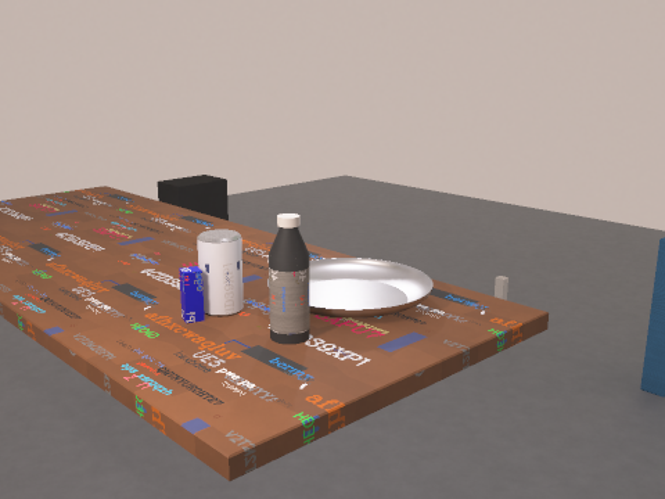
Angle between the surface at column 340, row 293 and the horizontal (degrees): 0
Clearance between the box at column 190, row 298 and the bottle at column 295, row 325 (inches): 5
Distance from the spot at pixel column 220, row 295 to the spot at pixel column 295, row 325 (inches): 6
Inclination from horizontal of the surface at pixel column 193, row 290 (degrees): 90
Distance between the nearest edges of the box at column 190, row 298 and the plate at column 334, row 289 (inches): 4
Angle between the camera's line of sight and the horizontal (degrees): 16
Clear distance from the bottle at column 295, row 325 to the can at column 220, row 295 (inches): 4
